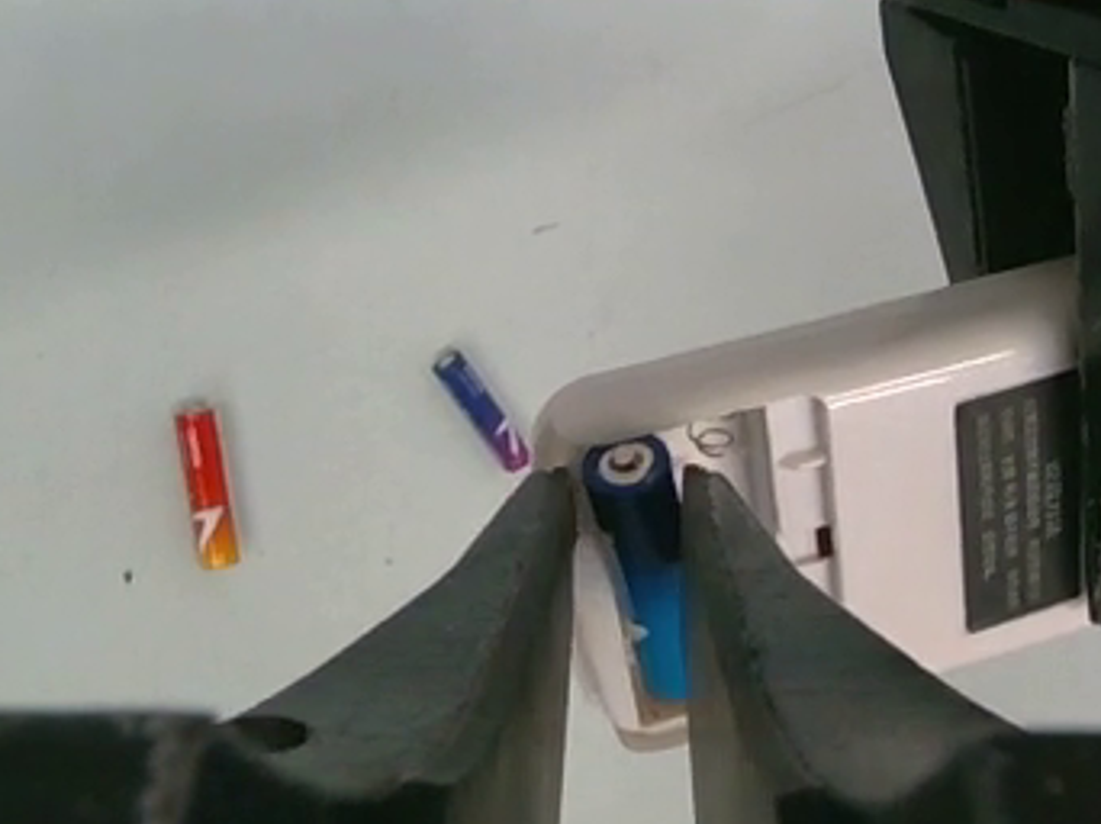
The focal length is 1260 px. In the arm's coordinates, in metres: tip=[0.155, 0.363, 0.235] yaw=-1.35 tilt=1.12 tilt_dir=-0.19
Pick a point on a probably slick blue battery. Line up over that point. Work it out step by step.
Probably slick blue battery: pixel (632, 490)
Going straight down, the gripper lands at: (619, 488)
Gap right in the picture ≈ -0.001 m
Gap up in the picture ≈ 0.000 m
Picture right, in the arm's axes = (cos(yaw), sin(yaw)) = (cos(-1.35), sin(-1.35)) = (0.219, -0.976)
Picture up, in the arm's axes = (-sin(yaw), cos(yaw)) = (0.976, 0.219)
Move = gap right × picture right + gap up × picture up = -0.001 × (0.219, -0.976) + 0.000 × (0.976, 0.219) = (0.000, 0.001) m
New position = tip + move = (0.155, 0.363) + (0.000, 0.001) = (0.155, 0.364) m
Distance to move = √(0.000² + 0.001²) = 0.001 m
Lined up before the move (within 0.02 m)? 0.001 < 0.02, so yes
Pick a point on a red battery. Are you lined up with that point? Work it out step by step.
Red battery: pixel (217, 548)
Going straight down, the gripper lands at: (619, 488)
Gap right in the picture ≈ 0.042 m (as if seen from straight overhead; perspective puts the point's pixel left of the landing spot)
Gap up in the picture ≈ -0.024 m
Picture right, in the arm's axes = (cos(yaw), sin(yaw)) = (cos(-1.35), sin(-1.35)) = (0.219, -0.976)
Picture up, in the arm's axes = (-sin(yaw), cos(yaw)) = (0.976, 0.219)
Move = gap right × picture right + gap up × picture up = 0.042 × (0.219, -0.976) + (-0.024) × (0.976, 0.219) = (-0.014, -0.046) m
New position = tip + move = (0.155, 0.363) + (-0.014, -0.046) = (0.141, 0.317) m
Distance to move = √((-0.014)² + (-0.046)²) = 0.048 m
Lined up (within 0.02 m)? 0.048 ≥ 0.02, so no
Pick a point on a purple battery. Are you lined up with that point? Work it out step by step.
Purple battery: pixel (468, 387)
Going straight down, the gripper lands at: (619, 488)
Gap right in the picture ≈ 0.121 m (as if seen from straight overhead; perspective puts the point's pixel left of the landing spot)
Gap up in the picture ≈ 0.023 m
Picture right, in the arm's axes = (cos(yaw), sin(yaw)) = (cos(-1.35), sin(-1.35)) = (0.219, -0.976)
Picture up, in the arm's axes = (-sin(yaw), cos(yaw)) = (0.976, 0.219)
Move = gap right × picture right + gap up × picture up = 0.121 × (0.219, -0.976) + 0.023 × (0.976, 0.219) = (0.049, -0.113) m
New position = tip + move = (0.155, 0.363) + (0.049, -0.113) = (0.204, 0.250) m
Distance to move = √(0.049² + (-0.113)²) = 0.123 m
Lined up (within 0.02 m)? 0.123 ≥ 0.02, so no
